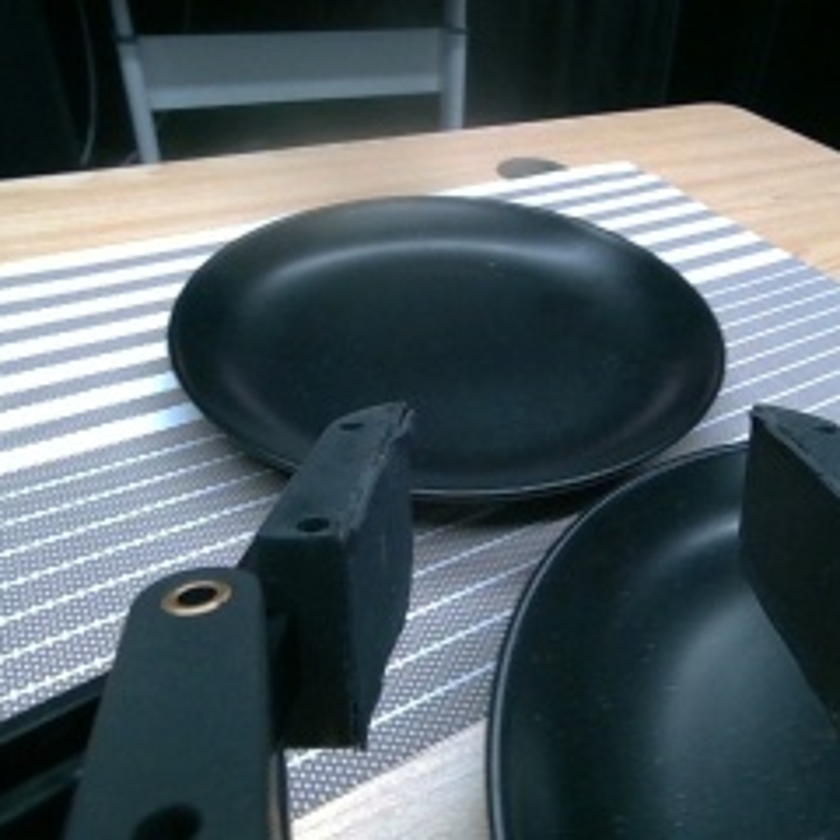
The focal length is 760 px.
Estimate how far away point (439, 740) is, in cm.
19.2
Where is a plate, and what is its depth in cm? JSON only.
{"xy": [474, 309], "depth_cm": 33.6}
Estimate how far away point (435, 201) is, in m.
0.37
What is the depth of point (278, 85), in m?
1.70
